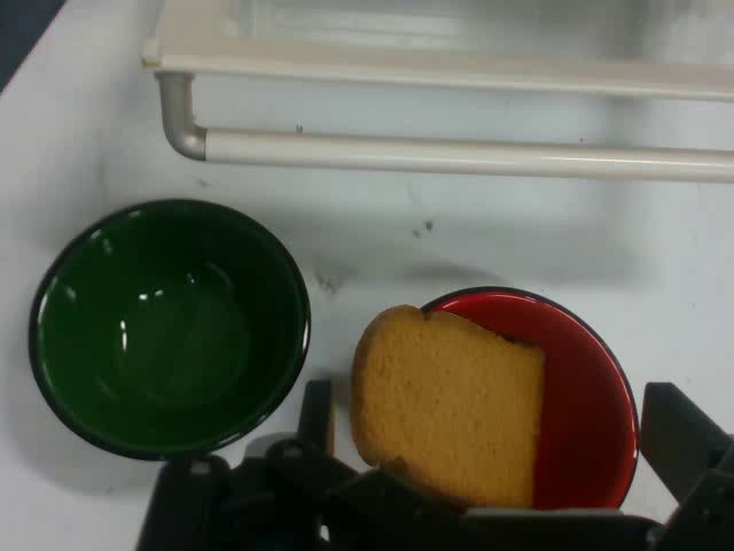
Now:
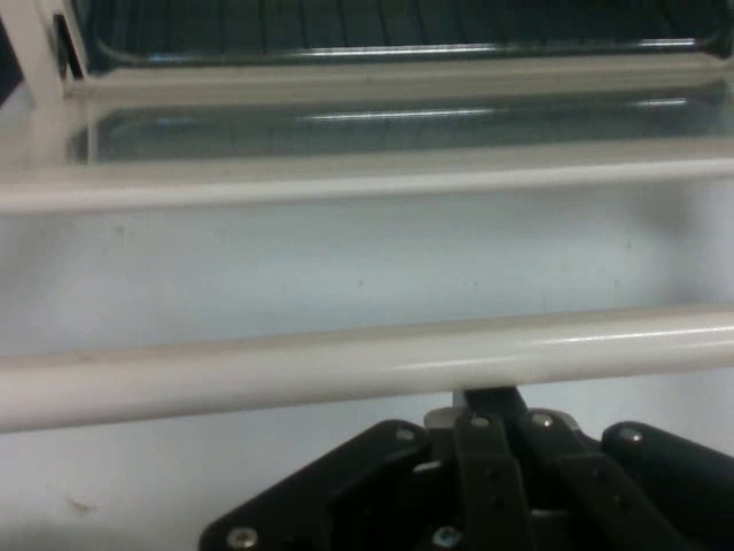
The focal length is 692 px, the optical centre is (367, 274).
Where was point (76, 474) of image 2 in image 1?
[196, 162]
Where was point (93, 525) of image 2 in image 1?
[207, 192]
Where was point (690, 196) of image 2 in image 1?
[631, 34]
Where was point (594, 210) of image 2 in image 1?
[558, 35]
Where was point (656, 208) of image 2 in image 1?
[603, 39]
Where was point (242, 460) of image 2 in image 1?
[296, 169]
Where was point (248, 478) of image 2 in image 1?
[299, 179]
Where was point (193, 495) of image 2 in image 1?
[266, 184]
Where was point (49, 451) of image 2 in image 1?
hidden
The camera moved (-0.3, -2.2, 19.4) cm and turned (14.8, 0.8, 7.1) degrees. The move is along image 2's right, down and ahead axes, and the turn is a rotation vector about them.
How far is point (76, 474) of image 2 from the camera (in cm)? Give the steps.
In image 1: (196, 162)
Lens distortion: small
Corrected for the turn = (196, 162) rotated by (-14.8, -0.8, -7.1) degrees = (185, 364)
Shift in y = 364 - 474 = -110 px
Pixels from centre = 364 - 274 = 90 px
Depth = (focal length × move down - pixels from centre × move ahead) / shift = (692 × (-2.2) - 90 × 19.4) / (-110) = (-1522.4 - 1746) / (-110) = -3268.4 / (-110) = 29.7 cm
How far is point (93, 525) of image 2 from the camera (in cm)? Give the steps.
In image 1: (207, 192)
Lens distortion: small
Corrected for the turn = (207, 192) rotated by (-14.8, -0.8, -7.1) degrees = (198, 393)
Shift in y = 393 - 525 = -132 px
Pixels from centre = 393 - 274 = 119 px
Depth = (focal length × move down - pixels from centre × move ahead) / shift = (692 × (-2.2) - 119 × 19.4) / (-132) = (-1522.4 - 2308.6) / (-132) = -3831 / (-132) = 29.0 cm
